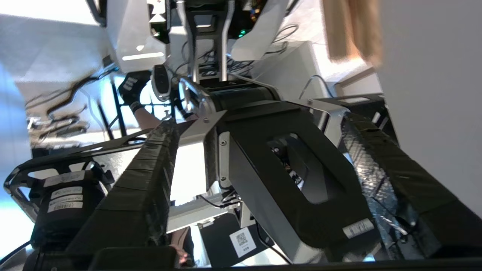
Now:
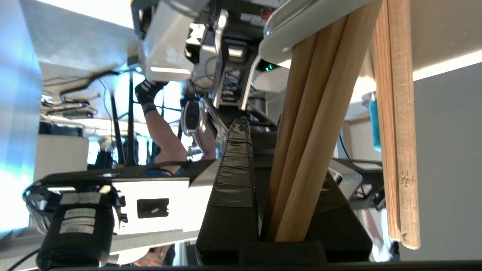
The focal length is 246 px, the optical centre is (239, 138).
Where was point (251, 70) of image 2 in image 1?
[223, 37]
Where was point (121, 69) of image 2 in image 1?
[99, 73]
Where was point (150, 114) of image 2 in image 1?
[138, 112]
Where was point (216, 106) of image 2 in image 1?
[196, 81]
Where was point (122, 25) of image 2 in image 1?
[86, 23]
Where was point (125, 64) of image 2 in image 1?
[102, 67]
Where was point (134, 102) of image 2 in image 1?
[121, 105]
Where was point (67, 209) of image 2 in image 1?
[53, 191]
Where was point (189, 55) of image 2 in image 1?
[157, 34]
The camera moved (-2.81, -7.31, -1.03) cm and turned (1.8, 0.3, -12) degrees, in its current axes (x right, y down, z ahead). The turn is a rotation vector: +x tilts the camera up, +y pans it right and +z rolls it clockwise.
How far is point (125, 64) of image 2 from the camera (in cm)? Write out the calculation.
Same point in image 1: (102, 67)
Lens distortion: small
With the camera's turn undone = (102, 67) rotated by (-1.8, -0.3, 12) degrees = (119, 48)
Disparity in y = 48 − 64 = -16 px
Pixels from centre = 48 − 138 = -90 px
Depth = (focal length × move down − pixels from centre × move ahead) / disparity = (246 × (-7.31) − (-90) × (-1.03)) / (-16) = (-1798.26 − 92.7) / (-16) = -1890.96 / (-16) = 118.2 cm
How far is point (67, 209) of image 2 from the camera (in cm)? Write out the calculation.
Same point in image 1: (53, 191)
Lens distortion: small
With the camera's turn undone = (53, 191) rotated by (-1.8, -0.3, 12) degrees = (42, 159)
Disparity in y = 159 − 209 = -50 px
Pixels from centre = 159 − 138 = 21 px
Depth = (focal length × move down − pixels from centre × move ahead) / disparity = (246 × (-7.31) − 21 × (-1.03)) / (-50) = (-1798.26 − (-21.63)) / (-50) = -1776.63 / (-50) = 35.5 cm
